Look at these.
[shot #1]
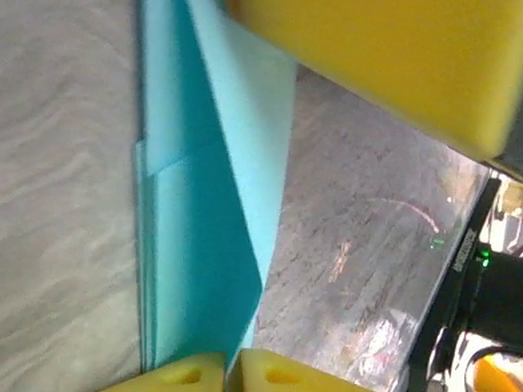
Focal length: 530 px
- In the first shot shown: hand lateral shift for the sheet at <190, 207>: left: 0.6cm
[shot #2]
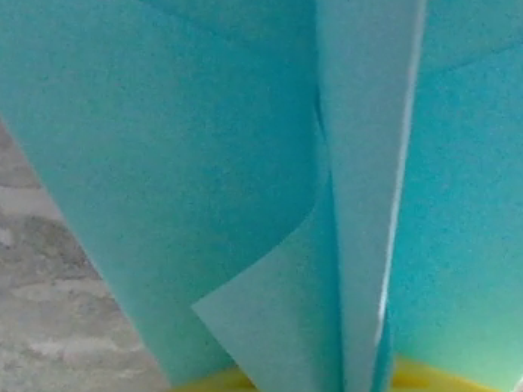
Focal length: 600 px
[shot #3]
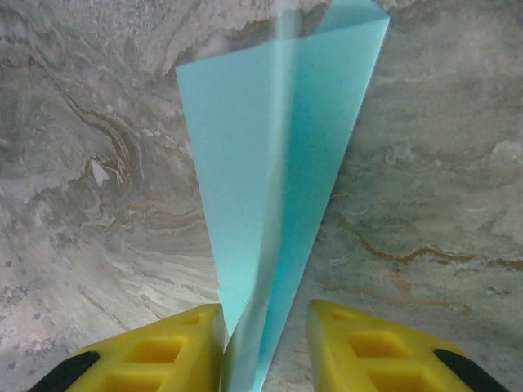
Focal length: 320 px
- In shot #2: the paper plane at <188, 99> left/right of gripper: left
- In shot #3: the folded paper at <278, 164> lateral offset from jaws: right: 0.4cm
